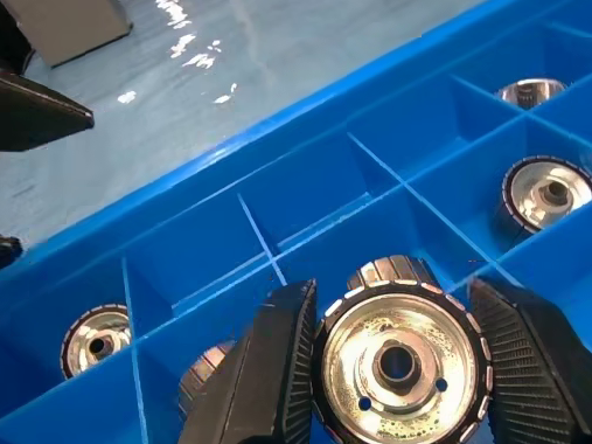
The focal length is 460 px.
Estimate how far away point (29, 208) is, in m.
0.352
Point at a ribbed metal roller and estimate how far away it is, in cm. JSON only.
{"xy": [402, 377], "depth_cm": 8.9}
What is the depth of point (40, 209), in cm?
34.6
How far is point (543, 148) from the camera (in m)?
0.187
